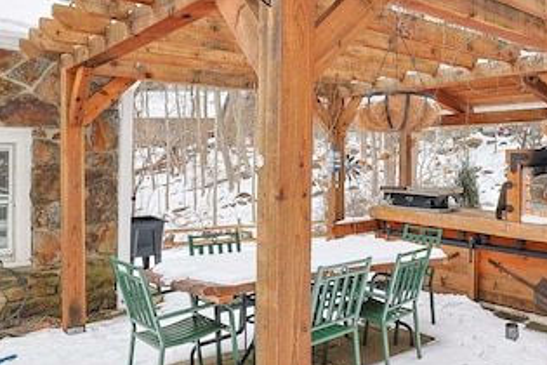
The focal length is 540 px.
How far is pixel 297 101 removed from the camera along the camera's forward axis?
6.10 feet

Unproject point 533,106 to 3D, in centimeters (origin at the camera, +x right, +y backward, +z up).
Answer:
(299, -572, 86)

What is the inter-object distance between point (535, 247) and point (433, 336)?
1.26 m

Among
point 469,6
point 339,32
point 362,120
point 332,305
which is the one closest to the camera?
point 339,32

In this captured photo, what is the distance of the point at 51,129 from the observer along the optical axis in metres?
5.08

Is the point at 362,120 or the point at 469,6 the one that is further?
the point at 362,120

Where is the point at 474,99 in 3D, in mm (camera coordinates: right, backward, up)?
(2343, -5888, 955)

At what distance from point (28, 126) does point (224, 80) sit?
178 centimetres

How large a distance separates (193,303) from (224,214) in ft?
26.6

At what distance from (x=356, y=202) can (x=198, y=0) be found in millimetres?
9176

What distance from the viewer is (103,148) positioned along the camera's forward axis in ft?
17.3

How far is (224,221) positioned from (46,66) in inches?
275

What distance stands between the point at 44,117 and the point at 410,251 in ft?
11.1

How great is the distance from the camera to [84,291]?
4.85 m

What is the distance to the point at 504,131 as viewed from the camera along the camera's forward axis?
13.9 meters

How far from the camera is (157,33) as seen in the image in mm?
3257

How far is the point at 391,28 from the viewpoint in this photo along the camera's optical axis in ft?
11.1

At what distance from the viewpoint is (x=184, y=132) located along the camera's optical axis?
44.6ft

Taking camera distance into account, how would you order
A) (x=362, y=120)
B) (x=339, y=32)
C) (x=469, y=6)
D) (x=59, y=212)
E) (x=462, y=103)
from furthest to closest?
1. (x=462, y=103)
2. (x=59, y=212)
3. (x=362, y=120)
4. (x=469, y=6)
5. (x=339, y=32)

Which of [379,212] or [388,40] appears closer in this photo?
[388,40]

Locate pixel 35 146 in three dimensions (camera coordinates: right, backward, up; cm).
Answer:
(-201, -504, 33)

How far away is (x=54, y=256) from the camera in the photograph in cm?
515
